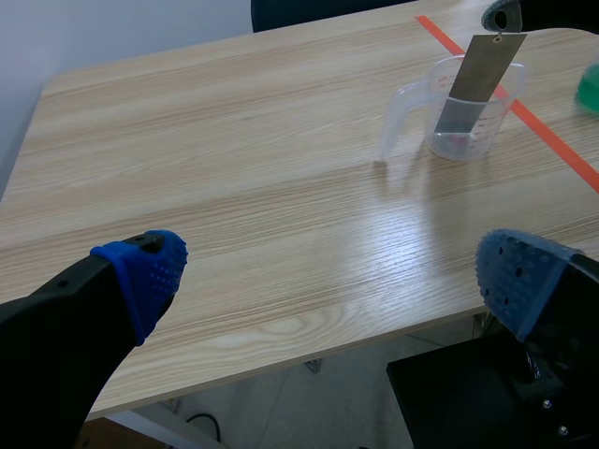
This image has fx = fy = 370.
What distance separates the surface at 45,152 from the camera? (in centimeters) 49.5 centimeters
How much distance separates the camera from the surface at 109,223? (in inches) 16.0 inches
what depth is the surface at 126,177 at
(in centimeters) 45.1 centimeters
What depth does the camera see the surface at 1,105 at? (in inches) 21.9 inches
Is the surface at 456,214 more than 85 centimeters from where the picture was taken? no
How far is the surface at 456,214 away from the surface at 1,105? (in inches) 26.3 inches
